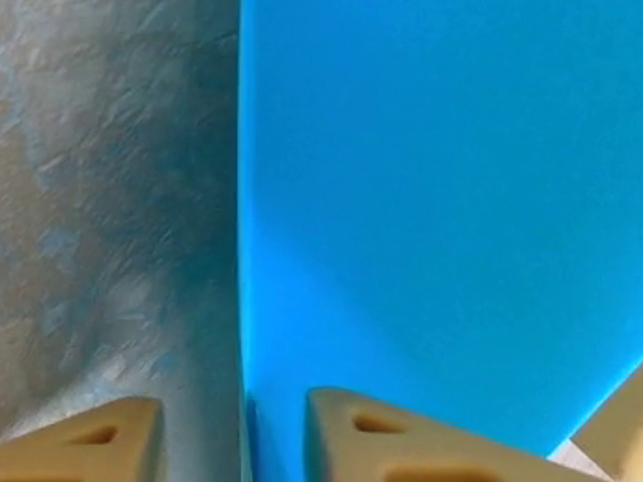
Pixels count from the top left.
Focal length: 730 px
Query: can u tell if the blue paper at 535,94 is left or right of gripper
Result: Right.
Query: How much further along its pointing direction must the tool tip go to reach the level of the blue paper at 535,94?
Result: 0.3 in.
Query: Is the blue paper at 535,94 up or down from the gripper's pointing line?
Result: Up.
